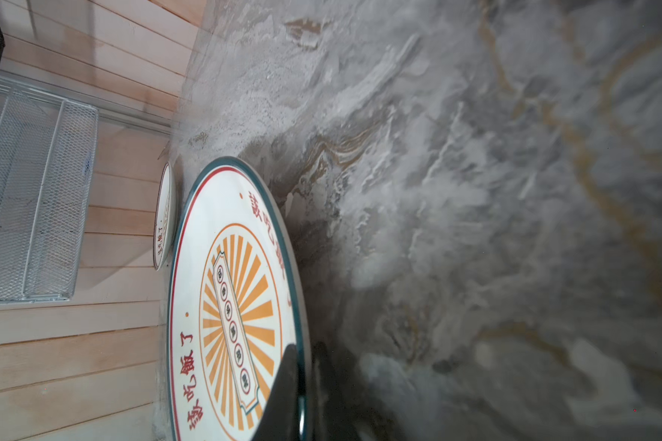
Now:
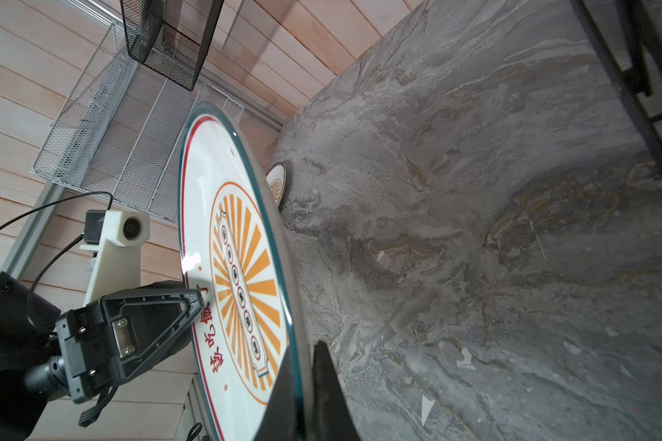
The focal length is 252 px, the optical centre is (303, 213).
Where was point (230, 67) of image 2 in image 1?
[64, 65]
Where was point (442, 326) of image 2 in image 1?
[463, 293]
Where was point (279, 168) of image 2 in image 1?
[167, 173]
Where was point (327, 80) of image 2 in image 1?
[192, 38]
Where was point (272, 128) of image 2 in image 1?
[160, 134]
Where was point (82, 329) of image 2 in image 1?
moved
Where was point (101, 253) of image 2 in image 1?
moved
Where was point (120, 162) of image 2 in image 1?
out of view
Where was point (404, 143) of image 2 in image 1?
[276, 10]
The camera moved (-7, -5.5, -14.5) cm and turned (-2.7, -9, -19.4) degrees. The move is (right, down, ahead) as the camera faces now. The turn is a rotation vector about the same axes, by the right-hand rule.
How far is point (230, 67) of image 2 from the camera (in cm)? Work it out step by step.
Same point in image 1: (64, 65)
Lens distortion: small, but non-square pixels can throw off triangulation
Depth ≈ 68.6 cm
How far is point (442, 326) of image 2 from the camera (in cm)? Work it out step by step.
Same point in image 1: (463, 293)
Lens distortion: small, but non-square pixels can throw off triangulation
Depth ≈ 20.5 cm
